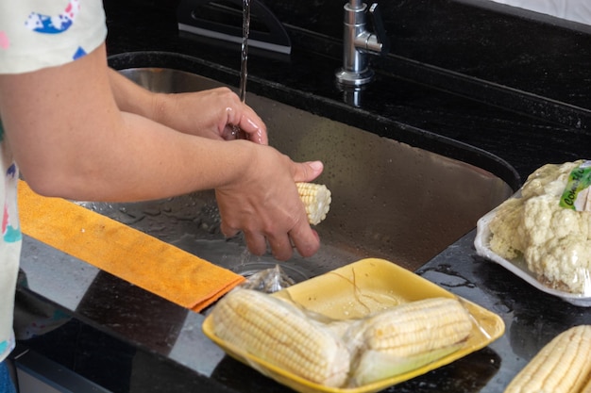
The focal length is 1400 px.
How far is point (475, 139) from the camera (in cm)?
178.8
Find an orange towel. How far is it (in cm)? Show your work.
Location: (124, 251)
Edge pixels: (20, 205), (226, 292)
Span in the image = √((226 − 20)² + (292 − 205)²) = 224 px
True span ≈ 25.7 cm
Depth = focal length × true span / span in the image = 1400 × 25.7 / 224 = 160.6 cm
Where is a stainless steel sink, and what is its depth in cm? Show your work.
Location: (359, 181)
Edge pixels: (83, 204), (502, 200)
Span in the image = √((502 − 83)² + (204 − 200)²) = 419 px
True span ≈ 57.4 cm
Depth = focal length × true span / span in the image = 1400 × 57.4 / 419 = 191.8 cm
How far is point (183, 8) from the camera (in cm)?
211.8
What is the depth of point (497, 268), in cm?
150.0
